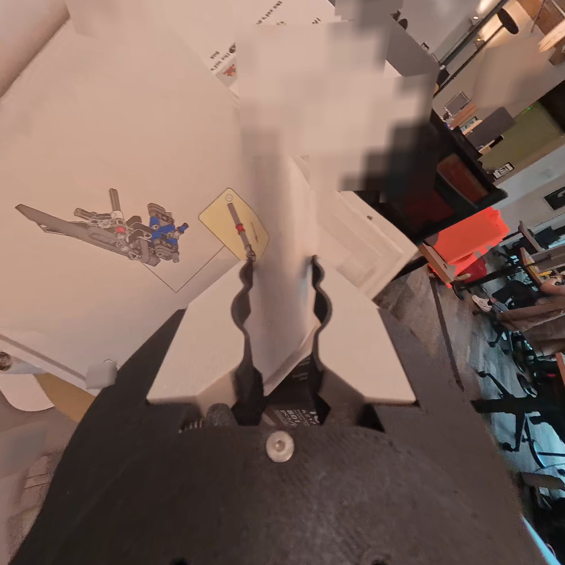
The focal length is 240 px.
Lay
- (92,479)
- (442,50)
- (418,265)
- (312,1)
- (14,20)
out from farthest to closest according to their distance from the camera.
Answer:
(442,50) → (418,265) → (312,1) → (14,20) → (92,479)

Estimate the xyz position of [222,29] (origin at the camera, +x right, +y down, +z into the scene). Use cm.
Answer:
(-4.0, -16.9, 15.8)

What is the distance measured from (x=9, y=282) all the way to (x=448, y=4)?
6.307 metres

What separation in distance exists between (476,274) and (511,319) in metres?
0.648

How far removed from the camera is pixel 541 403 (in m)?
1.660

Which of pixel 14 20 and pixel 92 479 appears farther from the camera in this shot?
pixel 14 20

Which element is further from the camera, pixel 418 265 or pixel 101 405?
pixel 418 265

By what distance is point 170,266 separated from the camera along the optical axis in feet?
0.469

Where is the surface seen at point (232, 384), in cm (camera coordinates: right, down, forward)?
(-1.5, 3.0, 7.0)

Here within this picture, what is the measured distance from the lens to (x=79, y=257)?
0.442ft

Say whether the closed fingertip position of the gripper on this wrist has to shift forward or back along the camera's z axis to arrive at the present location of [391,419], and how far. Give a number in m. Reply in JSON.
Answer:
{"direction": "back", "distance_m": 0.094}

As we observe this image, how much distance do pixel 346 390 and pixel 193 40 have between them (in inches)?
9.01

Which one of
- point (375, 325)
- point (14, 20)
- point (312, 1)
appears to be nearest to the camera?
point (375, 325)

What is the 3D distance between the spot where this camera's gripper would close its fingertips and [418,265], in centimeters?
168.5

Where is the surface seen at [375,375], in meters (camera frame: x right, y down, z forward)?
(0.027, 0.027, 0.068)

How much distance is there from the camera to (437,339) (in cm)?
225.8

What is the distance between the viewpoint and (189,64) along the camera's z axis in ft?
0.482

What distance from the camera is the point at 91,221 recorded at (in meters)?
0.136

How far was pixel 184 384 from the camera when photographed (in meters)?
0.065

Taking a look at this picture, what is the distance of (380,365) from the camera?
0.071 meters

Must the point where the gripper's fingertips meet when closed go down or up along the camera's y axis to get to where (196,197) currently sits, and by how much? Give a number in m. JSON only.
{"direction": "up", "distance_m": 0.037}

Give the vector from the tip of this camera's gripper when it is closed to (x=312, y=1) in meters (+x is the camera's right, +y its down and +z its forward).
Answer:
(0.019, -0.168, 0.002)

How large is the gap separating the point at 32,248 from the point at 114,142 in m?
0.074

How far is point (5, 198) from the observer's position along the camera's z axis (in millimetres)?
128

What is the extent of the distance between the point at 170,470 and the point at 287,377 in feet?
0.778

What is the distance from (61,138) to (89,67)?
0.142 feet
